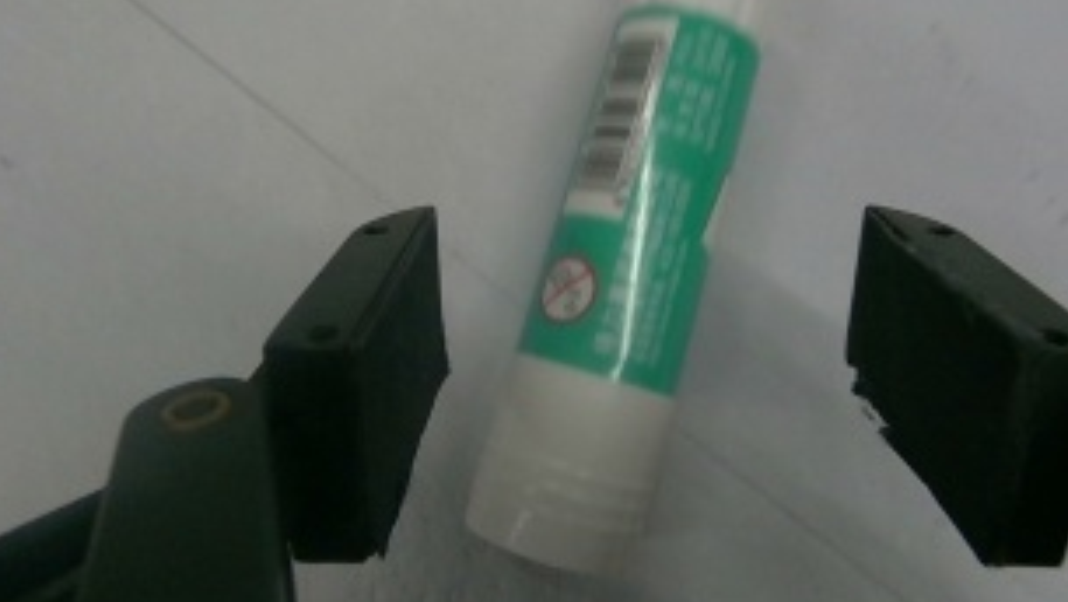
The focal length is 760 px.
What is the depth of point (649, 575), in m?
0.12
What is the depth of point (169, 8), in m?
0.14
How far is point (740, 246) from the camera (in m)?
0.13
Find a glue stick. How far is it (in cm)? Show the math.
Position in the image: (569, 467)
Edges: (558, 227), (704, 266)
Span in the image = sqrt((704 - 558)**2 + (266 - 227)**2) = 151 px
True span ~ 2.2 cm
Distance = focal length * true span / span in the image = 760 * 2.2 / 151 = 11.1 cm
